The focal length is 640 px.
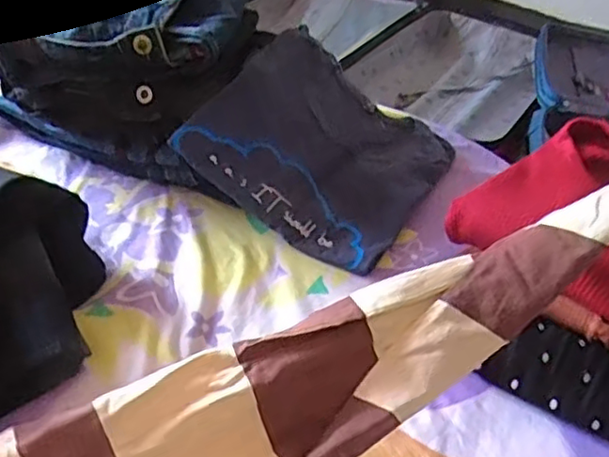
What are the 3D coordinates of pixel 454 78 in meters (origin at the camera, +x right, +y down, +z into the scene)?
(0.450, -0.450, 1.916)

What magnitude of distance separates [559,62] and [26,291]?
144.3 cm

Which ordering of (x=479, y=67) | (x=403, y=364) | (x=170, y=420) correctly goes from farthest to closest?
(x=479, y=67), (x=403, y=364), (x=170, y=420)

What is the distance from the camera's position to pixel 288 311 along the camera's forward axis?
0.591m

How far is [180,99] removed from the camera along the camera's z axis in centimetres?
66.0

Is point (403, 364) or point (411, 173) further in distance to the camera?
point (411, 173)

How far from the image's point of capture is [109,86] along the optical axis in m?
0.649

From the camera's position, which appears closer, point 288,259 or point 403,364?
point 403,364

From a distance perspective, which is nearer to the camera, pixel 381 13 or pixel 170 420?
pixel 170 420

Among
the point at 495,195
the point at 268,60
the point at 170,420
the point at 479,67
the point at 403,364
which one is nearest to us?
the point at 170,420

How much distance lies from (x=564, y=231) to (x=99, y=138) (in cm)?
46.8

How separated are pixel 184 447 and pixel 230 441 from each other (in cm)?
3.0

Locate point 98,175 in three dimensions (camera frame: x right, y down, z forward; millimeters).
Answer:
(-229, -59, 708)

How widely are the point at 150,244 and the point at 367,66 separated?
131.3cm

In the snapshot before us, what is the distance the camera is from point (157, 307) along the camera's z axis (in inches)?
22.69

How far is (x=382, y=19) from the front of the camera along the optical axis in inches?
73.94

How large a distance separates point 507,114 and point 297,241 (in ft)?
3.987

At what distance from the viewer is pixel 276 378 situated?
17.34 inches

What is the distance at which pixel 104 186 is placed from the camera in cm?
69.5

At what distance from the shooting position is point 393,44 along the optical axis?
1841mm

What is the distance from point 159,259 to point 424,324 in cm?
27.8

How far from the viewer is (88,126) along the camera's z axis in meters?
0.670

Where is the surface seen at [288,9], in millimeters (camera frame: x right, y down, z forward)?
(-50, -703, 2052)
